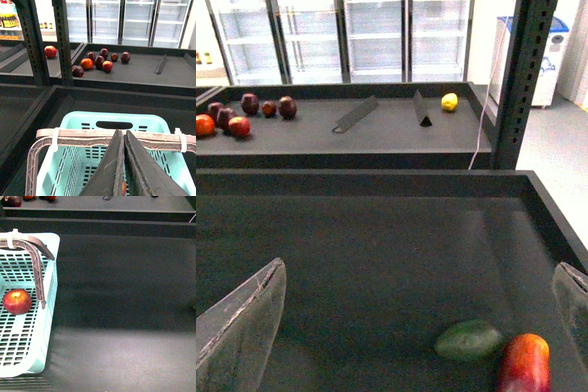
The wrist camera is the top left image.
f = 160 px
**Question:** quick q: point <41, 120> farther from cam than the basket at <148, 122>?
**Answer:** Yes.

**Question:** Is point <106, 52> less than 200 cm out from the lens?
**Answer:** Yes.

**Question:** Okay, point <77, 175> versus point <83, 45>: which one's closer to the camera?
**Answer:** point <77, 175>

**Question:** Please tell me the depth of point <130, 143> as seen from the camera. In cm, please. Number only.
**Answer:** 8.3

